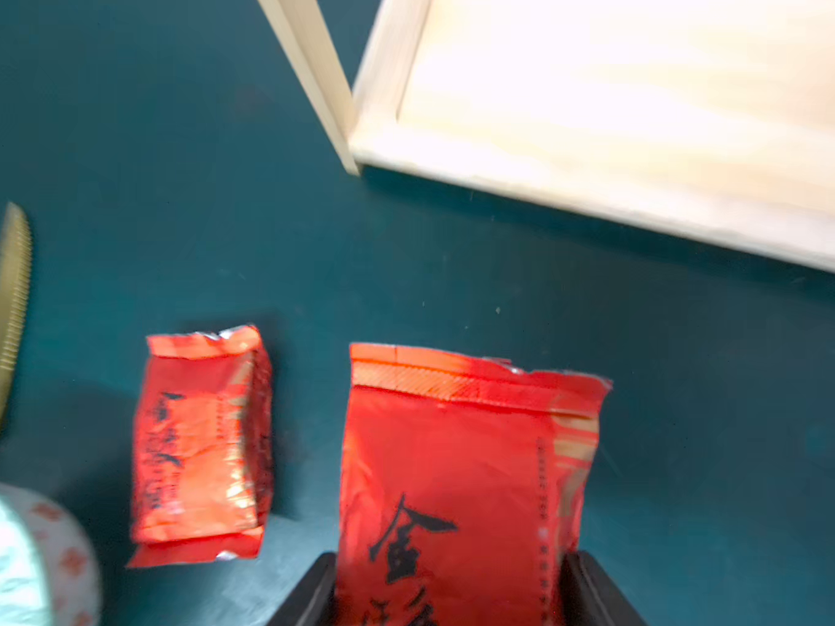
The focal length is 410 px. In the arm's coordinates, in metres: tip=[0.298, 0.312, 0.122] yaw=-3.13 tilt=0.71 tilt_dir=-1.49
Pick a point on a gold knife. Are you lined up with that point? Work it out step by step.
Gold knife: at (3, 306)
Where the gripper would land if lowered vertically: (447, 579)
Gap right in the picture ≈ -0.253 m
Gap up in the picture ≈ 0.098 m
Picture right, in the arm's axes = (cos(yaw), sin(yaw)) = (cos(-3.13), sin(-3.13)) = (-1.000, -0.012)
Picture up, in the arm's axes = (-sin(yaw), cos(yaw)) = (0.012, -1.000)
Move = gap right × picture right + gap up × picture up = -0.253 × (-1.000, -0.012) + 0.098 × (0.012, -1.000) = (0.254, -0.095) m
Target = tip + move = (0.298, 0.312) + (0.254, -0.095) = (0.552, 0.217) m
Length of the move = √(0.254² + (-0.095)²) = 0.271 m
Lined up (within 0.02 m)? 0.271 ≥ 0.02, so no
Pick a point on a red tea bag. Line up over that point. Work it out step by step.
Red tea bag: at (471, 437)
Where the gripper would land if lowered vertically: (447, 579)
Gap right in the picture ≈ 0.005 m
Gap up in the picture ≈ 0.030 m
Picture right, in the arm's axes = (cos(yaw), sin(yaw)) = (cos(-3.13), sin(-3.13)) = (-1.000, -0.012)
Picture up, in the arm's axes = (-sin(yaw), cos(yaw)) = (0.012, -1.000)
Move = gap right × picture right + gap up × picture up = 0.005 × (-1.000, -0.012) + 0.030 × (0.012, -1.000) = (-0.005, -0.030) m
Target = tip + move = (0.298, 0.312) + (-0.005, -0.030) = (0.293, 0.282) m
Length of the move = √((-0.005)² + (-0.030)²) = 0.030 m
Lined up before the move (within 0.02 m)? 0.030 ≥ 0.02, so no
